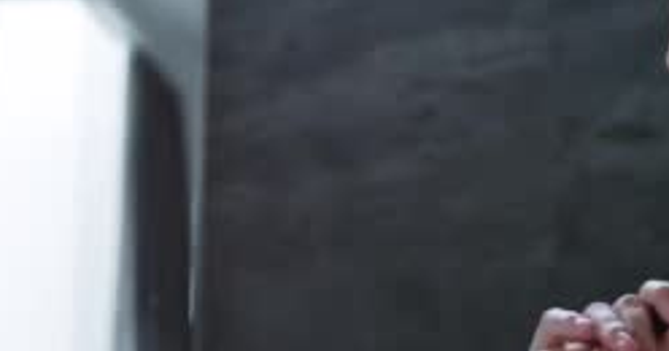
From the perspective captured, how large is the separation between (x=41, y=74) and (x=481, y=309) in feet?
2.13

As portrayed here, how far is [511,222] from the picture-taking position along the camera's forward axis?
1934mm

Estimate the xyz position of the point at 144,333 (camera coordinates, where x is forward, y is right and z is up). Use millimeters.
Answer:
(2011, -211, -176)

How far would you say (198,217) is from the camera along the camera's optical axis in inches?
79.0

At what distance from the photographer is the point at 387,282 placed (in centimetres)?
196

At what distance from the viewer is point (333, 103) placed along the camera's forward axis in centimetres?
201

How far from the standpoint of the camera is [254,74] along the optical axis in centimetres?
204

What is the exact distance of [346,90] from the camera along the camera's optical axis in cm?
201

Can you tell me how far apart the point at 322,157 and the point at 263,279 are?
6.0 inches

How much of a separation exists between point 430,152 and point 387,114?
67 mm

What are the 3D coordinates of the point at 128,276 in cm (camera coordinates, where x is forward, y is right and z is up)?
(203, -23, -11)

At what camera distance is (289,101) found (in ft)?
6.64

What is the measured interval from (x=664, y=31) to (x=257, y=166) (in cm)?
48

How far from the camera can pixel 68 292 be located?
2145mm

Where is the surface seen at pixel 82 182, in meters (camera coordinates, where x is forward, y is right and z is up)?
(2.17, -0.30, -0.01)

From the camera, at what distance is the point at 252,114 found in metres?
2.03

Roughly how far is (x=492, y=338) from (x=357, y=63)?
35 centimetres

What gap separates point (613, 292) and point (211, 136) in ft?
1.63
